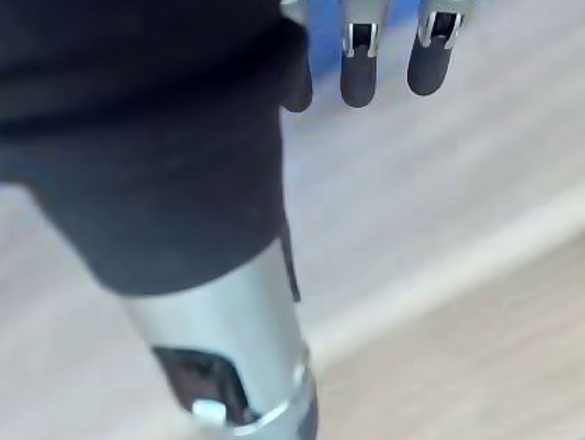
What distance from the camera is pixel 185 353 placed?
0.068 meters

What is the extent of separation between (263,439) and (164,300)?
0.039 m

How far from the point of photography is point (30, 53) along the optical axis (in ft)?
0.136

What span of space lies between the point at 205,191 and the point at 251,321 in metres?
0.025

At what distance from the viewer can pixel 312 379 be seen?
0.294 feet

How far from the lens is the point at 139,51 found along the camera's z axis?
4.2 cm

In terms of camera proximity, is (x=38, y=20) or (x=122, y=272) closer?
(x=38, y=20)

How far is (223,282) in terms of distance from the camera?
0.202ft

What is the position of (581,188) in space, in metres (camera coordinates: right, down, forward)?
(0.086, -0.009, 0.123)

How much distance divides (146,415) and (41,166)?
0.136 metres

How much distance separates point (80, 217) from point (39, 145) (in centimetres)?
1.0

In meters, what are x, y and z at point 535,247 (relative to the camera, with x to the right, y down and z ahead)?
(0.074, 0.008, 0.127)

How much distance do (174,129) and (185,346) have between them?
0.036 meters

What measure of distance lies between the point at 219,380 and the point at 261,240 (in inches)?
1.05

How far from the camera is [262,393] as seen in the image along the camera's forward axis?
0.078 meters

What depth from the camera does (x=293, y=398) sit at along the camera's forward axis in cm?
8.3

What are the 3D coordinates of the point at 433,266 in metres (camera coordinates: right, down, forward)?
(0.045, 0.015, 0.134)

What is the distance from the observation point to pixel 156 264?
2.30 inches

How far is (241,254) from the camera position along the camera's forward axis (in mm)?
61
